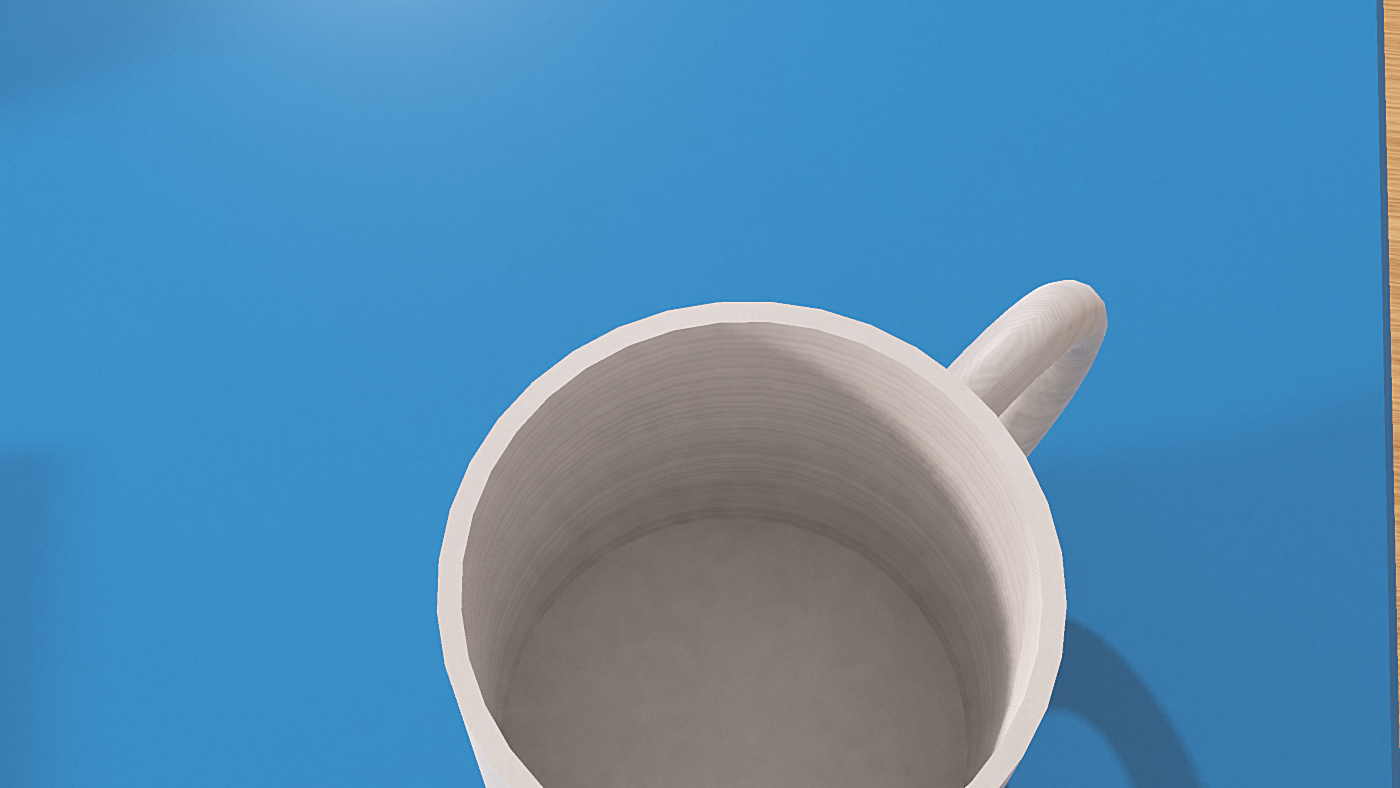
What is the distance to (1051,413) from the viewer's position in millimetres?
324

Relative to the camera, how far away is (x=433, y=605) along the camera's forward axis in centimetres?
34.2

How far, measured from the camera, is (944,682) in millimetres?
334

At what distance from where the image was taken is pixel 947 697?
333mm

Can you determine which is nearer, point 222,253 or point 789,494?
point 789,494

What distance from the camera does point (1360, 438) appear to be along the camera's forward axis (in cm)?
35.6

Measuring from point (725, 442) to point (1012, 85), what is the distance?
0.354ft

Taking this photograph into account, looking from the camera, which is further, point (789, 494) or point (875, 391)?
point (789, 494)

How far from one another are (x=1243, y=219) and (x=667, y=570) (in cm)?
12.2

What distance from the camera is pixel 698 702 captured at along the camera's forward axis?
0.332 metres

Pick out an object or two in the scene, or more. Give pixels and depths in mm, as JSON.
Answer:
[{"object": "mug", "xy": [766, 554], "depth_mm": 342}]

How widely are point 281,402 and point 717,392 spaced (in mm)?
94

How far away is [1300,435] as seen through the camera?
357mm

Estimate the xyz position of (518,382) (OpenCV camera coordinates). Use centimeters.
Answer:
(-3.1, -0.2, 35.9)

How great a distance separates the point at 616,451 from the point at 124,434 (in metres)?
0.097

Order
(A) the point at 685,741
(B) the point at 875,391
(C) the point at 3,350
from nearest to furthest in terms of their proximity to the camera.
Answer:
(B) the point at 875,391 < (A) the point at 685,741 < (C) the point at 3,350

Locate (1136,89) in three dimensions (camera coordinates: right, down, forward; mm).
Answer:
(80, -56, 384)

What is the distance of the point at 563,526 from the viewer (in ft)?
1.036
